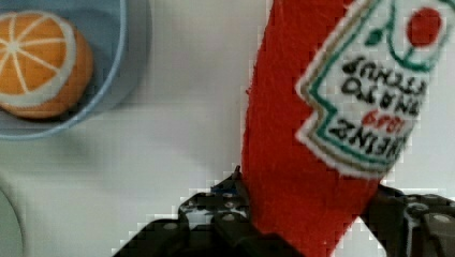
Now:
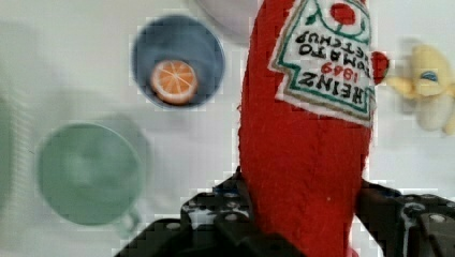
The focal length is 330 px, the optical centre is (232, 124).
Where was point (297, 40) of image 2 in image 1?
moved
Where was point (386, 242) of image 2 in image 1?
on the gripper
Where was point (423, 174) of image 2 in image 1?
out of view
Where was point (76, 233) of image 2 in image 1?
out of view
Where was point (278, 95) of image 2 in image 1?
moved
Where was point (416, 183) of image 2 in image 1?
out of view
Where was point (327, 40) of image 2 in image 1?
moved
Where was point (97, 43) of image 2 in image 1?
out of view
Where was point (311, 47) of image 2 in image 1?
moved
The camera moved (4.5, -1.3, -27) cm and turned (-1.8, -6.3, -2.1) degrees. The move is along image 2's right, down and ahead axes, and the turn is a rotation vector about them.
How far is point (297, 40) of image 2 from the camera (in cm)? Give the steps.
In image 1: it moved, so can't triangulate
Estimated depth ≈ 15.1 cm
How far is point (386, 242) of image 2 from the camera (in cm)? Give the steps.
In image 1: it moves with the camera, so can't triangulate
Estimated depth ≈ 13.0 cm
